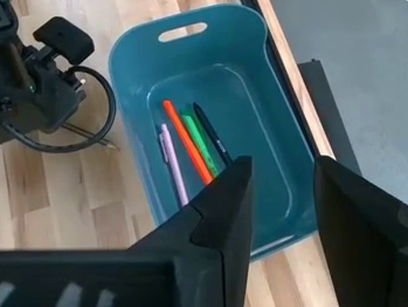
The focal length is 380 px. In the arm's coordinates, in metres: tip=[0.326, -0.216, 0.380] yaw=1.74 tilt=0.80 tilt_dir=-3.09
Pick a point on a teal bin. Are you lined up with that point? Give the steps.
Teal bin: at (146, 71)
Spot straight below the gripper: (221, 255)
Offset right in the picture ≈ -0.109 m
Offset up in the picture ≈ 0.219 m
Picture right, in the arm's axes = (cos(yaw), sin(yaw)) = (cos(1.74), sin(1.74)) = (-0.168, 0.986)
Picture up, in the arm's axes = (-sin(yaw), cos(yaw)) = (-0.986, -0.168)
Move = offset right * picture right + offset up * picture up = -0.109 * (-0.168, 0.986) + 0.219 * (-0.986, -0.168) = (-0.198, -0.144) m
Goal = tip + move = (0.326, -0.216) + (-0.198, -0.144) = (0.128, -0.360) m
Distance to move = sqrt((-0.198)^2 + (-0.144)^2) = 0.245 m
Lined up (within 0.02 m)? 0.245 >= 0.02, so no
